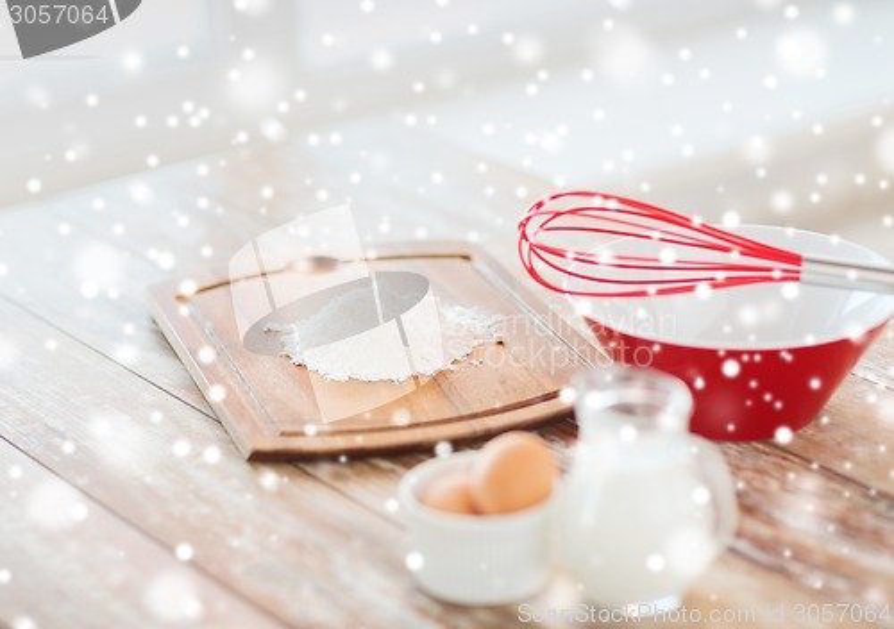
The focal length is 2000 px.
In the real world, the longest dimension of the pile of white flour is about 138 mm.
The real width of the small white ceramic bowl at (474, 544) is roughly 85 mm.
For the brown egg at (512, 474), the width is 46 mm.
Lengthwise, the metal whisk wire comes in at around 178 mm.
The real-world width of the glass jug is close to 83 mm.
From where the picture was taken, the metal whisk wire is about 1231 mm away.
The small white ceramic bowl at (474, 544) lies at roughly 1007 mm from the camera.
